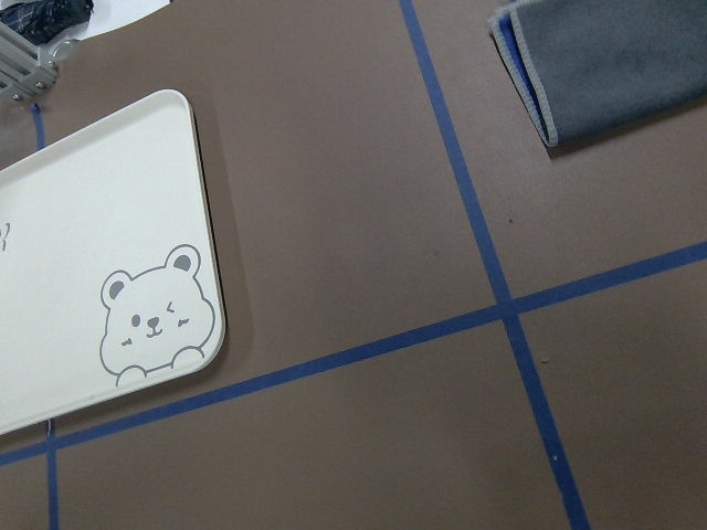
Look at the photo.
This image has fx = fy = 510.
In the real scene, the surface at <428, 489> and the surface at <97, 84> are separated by 49.4 centimeters, point to point.
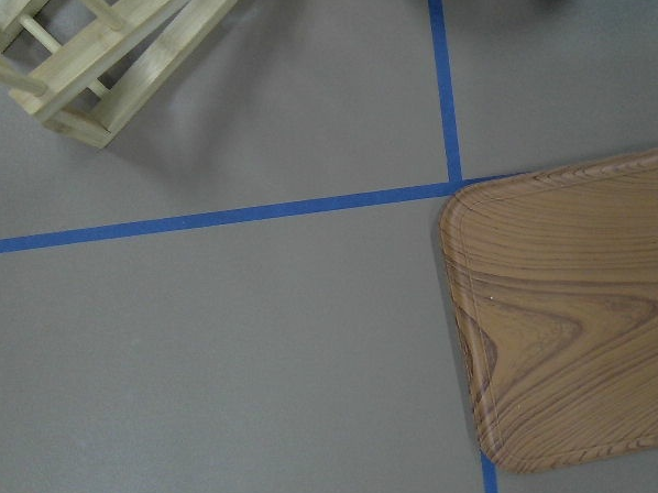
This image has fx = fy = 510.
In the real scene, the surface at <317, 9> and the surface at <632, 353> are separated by 34.0 centimeters, point to point.
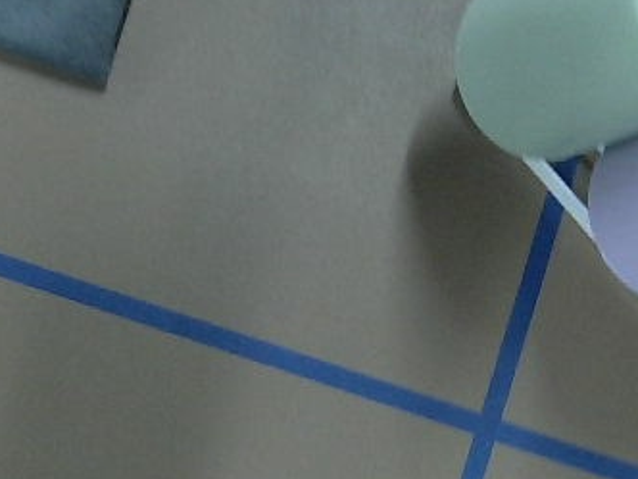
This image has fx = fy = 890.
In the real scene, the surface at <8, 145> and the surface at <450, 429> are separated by 24.1 centimeters, point to point.
